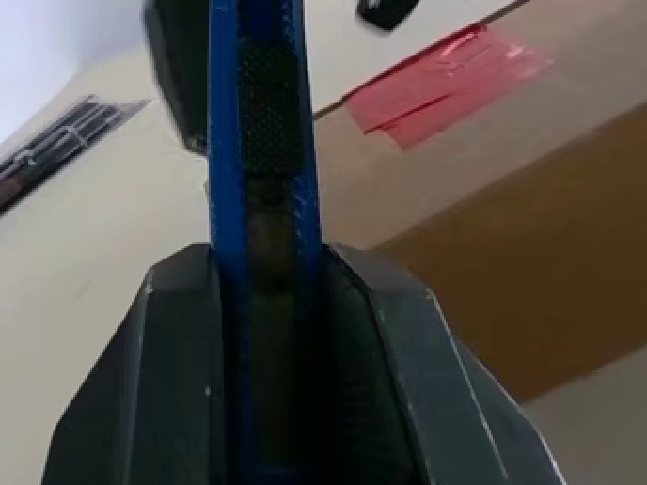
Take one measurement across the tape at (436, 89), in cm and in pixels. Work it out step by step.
Physical size ≈ 5.3 cm
Edge pixels: (364, 129), (519, 45)
Size in the image = sqrt((519 - 364)^2 + (129 - 45)^2) = 176 px
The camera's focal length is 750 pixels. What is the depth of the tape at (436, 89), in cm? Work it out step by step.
Distance from the camera = focal length * physical size / size in the image = 750 * 5.3 / 176 = 22.6 cm
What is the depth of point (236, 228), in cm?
9.1
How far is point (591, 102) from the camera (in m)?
0.164
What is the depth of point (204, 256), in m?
0.088
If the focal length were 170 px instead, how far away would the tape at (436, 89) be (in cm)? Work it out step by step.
Distance from the camera = focal length * physical size / size in the image = 170 * 5.3 / 176 = 5.1 cm
